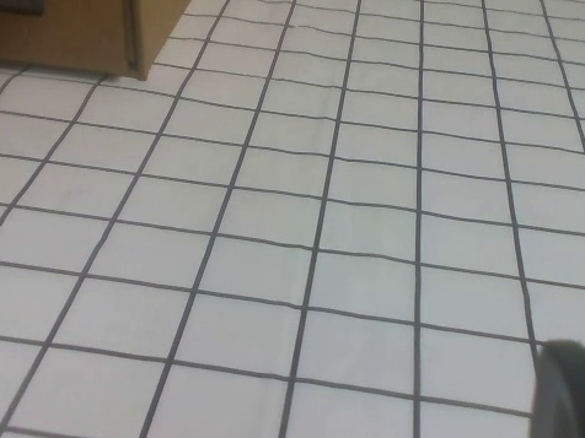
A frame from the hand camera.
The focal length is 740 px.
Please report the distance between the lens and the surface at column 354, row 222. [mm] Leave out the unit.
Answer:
361
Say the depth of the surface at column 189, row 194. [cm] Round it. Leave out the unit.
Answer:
37
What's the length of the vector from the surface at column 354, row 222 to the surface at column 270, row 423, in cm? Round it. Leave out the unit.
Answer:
13
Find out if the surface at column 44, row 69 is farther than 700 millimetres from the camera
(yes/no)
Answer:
no
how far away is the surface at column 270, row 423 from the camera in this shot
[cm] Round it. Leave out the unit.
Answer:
26
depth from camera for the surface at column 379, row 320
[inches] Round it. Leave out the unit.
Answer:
12
